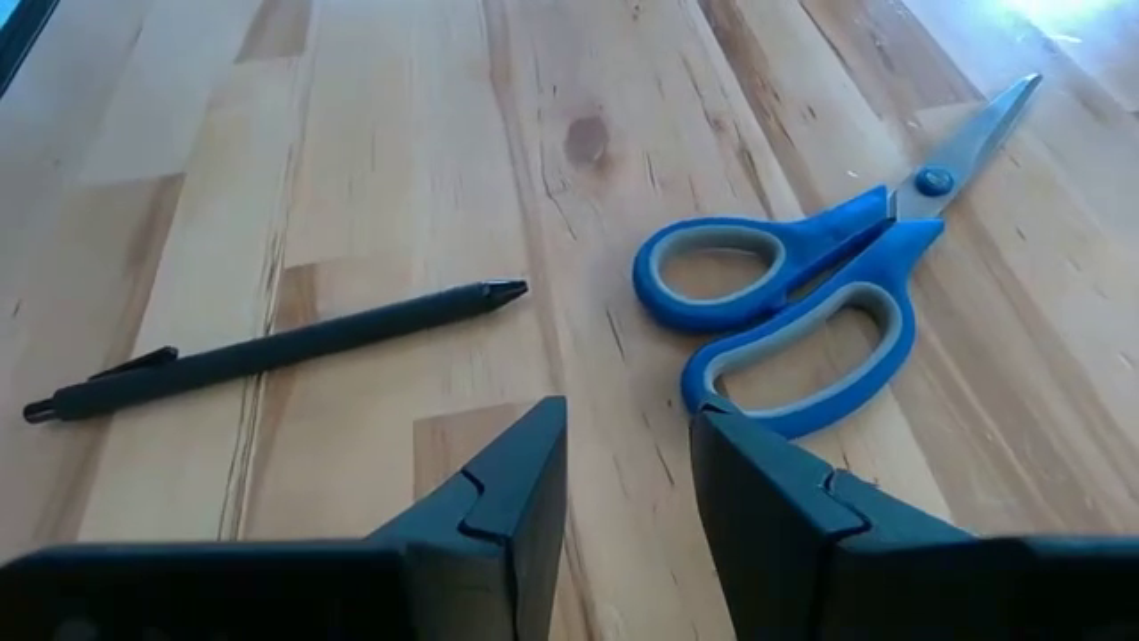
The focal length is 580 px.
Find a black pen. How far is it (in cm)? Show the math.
Pixel: (285, 348)
Endpoints: (23, 409), (523, 280)
Size in pixels = sqrt((523 - 23)**2 + (409 - 280)**2) = 516 px
Actual size ~ 14.4 cm
Depth = focal length * actual size / size in pixels = 580 * 14.4 / 516 = 16.2 cm
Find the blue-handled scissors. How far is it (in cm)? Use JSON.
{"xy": [803, 321], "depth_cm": 16.1}
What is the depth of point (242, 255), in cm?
19.5
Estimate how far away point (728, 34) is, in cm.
24.9
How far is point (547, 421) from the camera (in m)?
0.09
